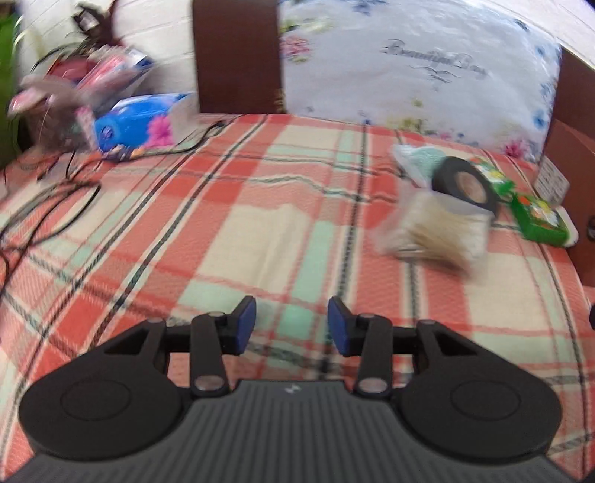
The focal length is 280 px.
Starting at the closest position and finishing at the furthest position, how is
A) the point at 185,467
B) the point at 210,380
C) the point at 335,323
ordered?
the point at 185,467
the point at 210,380
the point at 335,323

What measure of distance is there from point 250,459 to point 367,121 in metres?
0.453

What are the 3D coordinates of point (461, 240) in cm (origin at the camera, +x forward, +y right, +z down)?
(16.6, 11.9, -0.1)

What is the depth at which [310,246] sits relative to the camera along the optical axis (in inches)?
7.84

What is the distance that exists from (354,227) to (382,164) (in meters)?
0.114

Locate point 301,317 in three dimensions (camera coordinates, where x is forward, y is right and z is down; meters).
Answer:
(0.158, 0.007, 0.044)

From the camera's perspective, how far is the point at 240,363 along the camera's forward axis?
0.135 metres

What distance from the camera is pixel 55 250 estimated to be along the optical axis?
0.196m

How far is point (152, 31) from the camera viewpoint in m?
0.373

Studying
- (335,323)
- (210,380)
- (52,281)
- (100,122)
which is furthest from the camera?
(100,122)

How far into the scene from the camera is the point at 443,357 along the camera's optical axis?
64 mm

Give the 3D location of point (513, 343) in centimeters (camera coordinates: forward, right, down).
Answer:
(12.8, 14.6, 6.7)

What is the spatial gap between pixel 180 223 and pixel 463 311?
223 mm

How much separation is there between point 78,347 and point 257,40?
1.478ft

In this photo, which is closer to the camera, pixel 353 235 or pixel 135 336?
pixel 135 336

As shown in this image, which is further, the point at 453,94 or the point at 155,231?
the point at 453,94

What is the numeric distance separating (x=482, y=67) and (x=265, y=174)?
1.221 ft

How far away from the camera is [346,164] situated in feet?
0.930

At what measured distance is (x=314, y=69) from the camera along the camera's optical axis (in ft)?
1.199

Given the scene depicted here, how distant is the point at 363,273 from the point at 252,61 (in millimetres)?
383

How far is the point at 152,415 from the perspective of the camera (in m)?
0.047

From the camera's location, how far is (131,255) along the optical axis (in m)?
0.192
